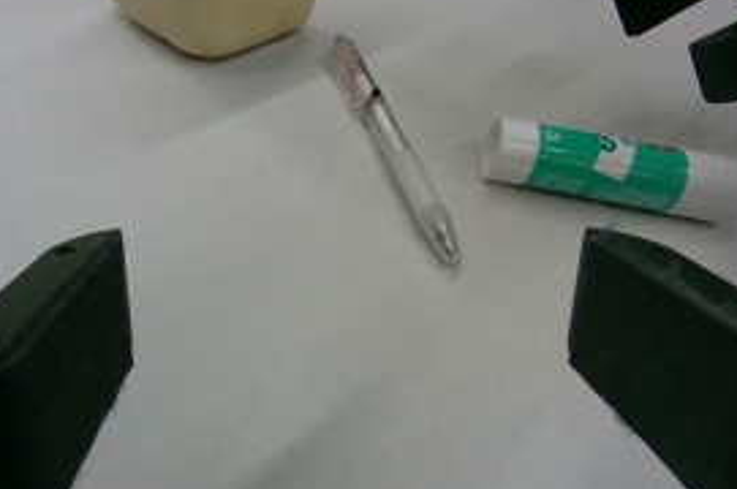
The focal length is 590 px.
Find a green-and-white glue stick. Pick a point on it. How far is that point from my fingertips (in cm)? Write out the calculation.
Where the fingertips would meet: at (358, 254), depth ~ 11.2 cm
Green-and-white glue stick: at (575, 161), depth ~ 21.7 cm
Ahead = object depth - fingertip depth = 21.7 - 11.2 = 10.5 cm
Right of the fingertips ~ 9.1 cm
Down from the fingertips ~ -2.8 cm
Distance = sqrt(ahead**2 + right**2 + down**2) = sqrt(10.5**2 + 9.1**2 + (-2.8)**2) = 14.2 cm
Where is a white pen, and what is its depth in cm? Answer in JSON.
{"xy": [357, 88], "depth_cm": 26.1}
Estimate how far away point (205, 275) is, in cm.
18.5
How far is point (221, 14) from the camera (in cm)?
25.1
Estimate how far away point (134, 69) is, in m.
0.264
